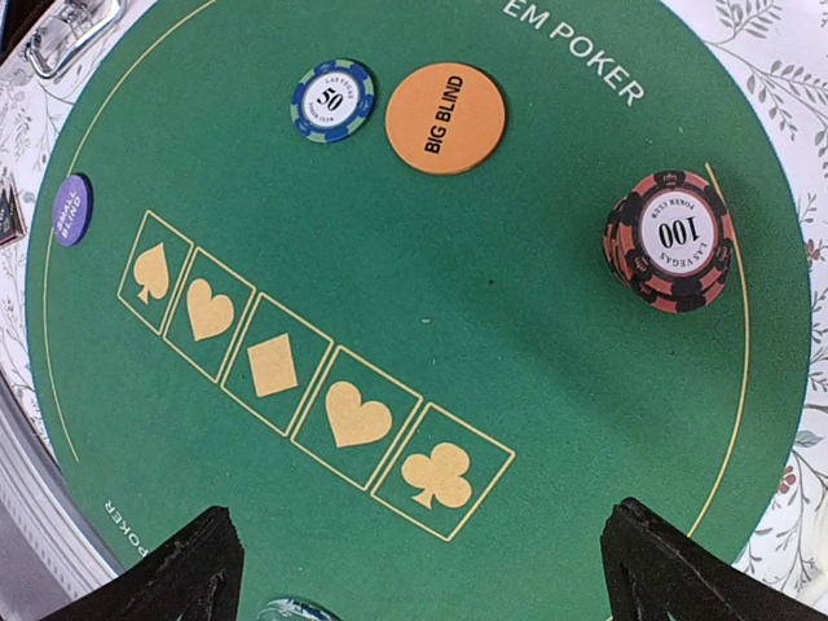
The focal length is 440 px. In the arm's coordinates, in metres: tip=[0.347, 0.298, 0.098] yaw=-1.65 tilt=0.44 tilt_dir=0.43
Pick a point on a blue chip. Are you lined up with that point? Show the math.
Blue chip: at (331, 104)
Where the gripper would land: (468, 422)
Gap right in the picture ≈ -0.054 m
Gap up in the picture ≈ 0.138 m
Picture right, in the arm's axes = (cos(yaw), sin(yaw)) = (cos(-1.65), sin(-1.65)) = (-0.079, -0.997)
Picture up, in the arm's axes = (-sin(yaw), cos(yaw)) = (0.997, -0.079)
Move = gap right × picture right + gap up × picture up = -0.054 × (-0.079, -0.997) + 0.138 × (0.997, -0.079) = (0.142, 0.043) m
New position = tip + move = (0.347, 0.298) + (0.142, 0.043) = (0.489, 0.341) m
Distance to move = √(0.142² + 0.043²) = 0.148 m
Lined up (within 0.02 m)? 0.148 ≥ 0.02, so no
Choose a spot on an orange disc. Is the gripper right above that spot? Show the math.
Orange disc: at (446, 110)
Where the gripper would land: (468, 422)
Gap right in the picture ≈ -0.004 m
Gap up in the picture ≈ 0.127 m
Picture right, in the arm's axes = (cos(yaw), sin(yaw)) = (cos(-1.65), sin(-1.65)) = (-0.079, -0.997)
Picture up, in the arm's axes = (-sin(yaw), cos(yaw)) = (0.997, -0.079)
Move = gap right × picture right + gap up × picture up = -0.004 × (-0.079, -0.997) + 0.127 × (0.997, -0.079) = (0.127, -0.006) m
New position = tip + move = (0.347, 0.298) + (0.127, -0.006) = (0.474, 0.292) m
Distance to move = √(0.127² + (-0.006)²) = 0.127 m
Lined up (within 0.02 m)? 0.127 ≥ 0.02, so no
